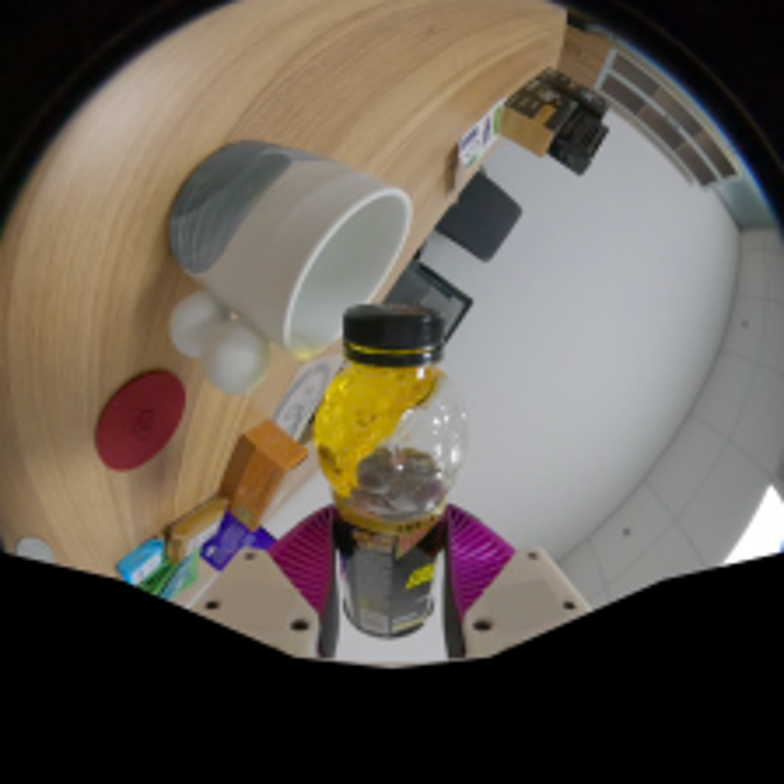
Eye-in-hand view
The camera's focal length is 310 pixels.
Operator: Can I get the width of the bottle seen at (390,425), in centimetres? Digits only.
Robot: 4.6
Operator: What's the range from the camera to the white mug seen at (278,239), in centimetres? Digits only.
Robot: 8.5
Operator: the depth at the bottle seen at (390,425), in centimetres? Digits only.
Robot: 9.4
